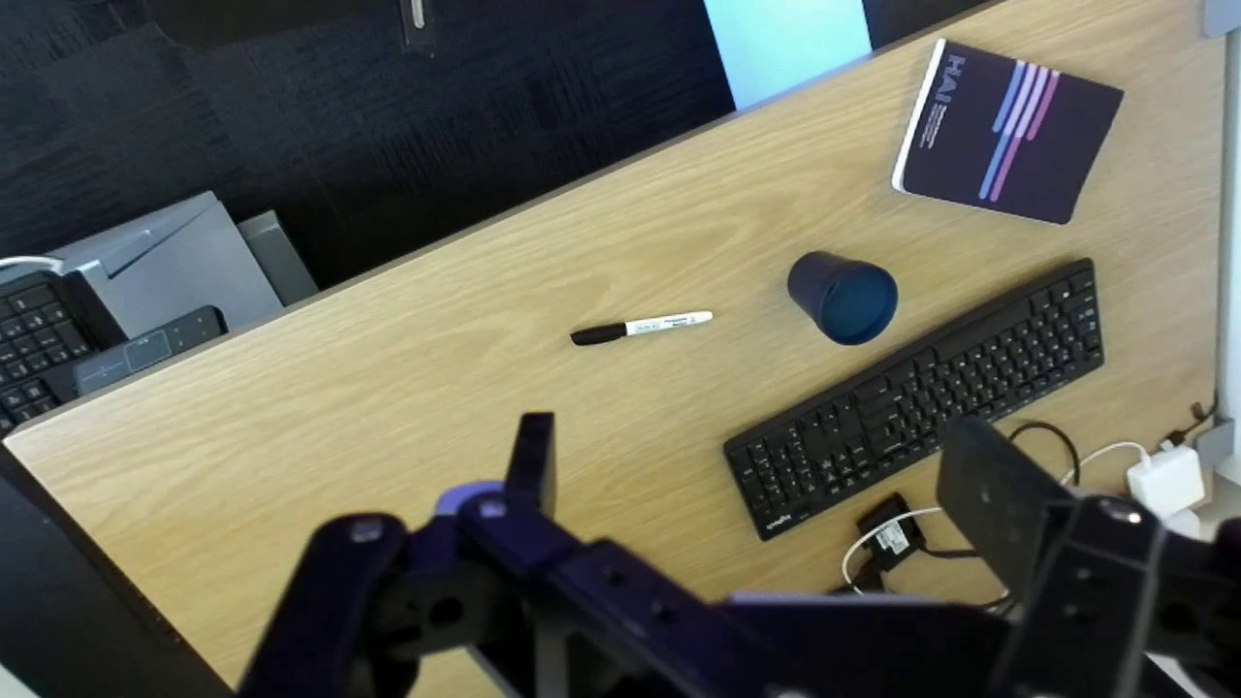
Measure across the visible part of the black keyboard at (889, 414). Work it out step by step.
Real span ≈ 44.3 cm
Edges: (741, 492), (1098, 305)
Apparent span = √((1098 − 741)² + (492 − 305)²) = 403 px
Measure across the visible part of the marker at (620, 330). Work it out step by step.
Real span ≈ 14.0 cm
Edges: (571, 340), (712, 314)
Apparent span = √((712 − 571)² + (340 − 314)²) = 143 px
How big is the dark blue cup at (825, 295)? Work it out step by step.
Real span ≈ 10.0 cm
Edges: (788, 286), (894, 313)
Apparent span = √((894 − 788)² + (313 − 286)²) = 109 px
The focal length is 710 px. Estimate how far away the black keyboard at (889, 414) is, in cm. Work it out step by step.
Distance = focal length × real span / apparent span = 710 × 44.3 / 403 = 78.0 cm
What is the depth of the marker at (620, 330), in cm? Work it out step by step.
Distance = focal length × real span / apparent span = 710 × 14.0 / 143 = 69.5 cm
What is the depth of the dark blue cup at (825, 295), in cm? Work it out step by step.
Distance = focal length × real span / apparent span = 710 × 10.0 / 109 = 65.1 cm
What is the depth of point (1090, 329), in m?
0.792
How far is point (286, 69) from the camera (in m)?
1.182
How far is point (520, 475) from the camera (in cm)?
12.8
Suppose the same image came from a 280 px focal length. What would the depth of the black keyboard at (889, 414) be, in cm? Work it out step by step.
Distance = focal length × real span / apparent span = 280 × 44.3 / 403 = 30.8 cm
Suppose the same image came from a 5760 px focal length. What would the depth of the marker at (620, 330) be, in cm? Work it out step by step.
Distance = focal length × real span / apparent span = 5760 × 14.0 / 143 = 563.9 cm
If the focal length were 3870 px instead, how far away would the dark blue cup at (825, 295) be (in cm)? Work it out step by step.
Distance = focal length × real span / apparent span = 3870 × 10.0 / 109 = 355.0 cm
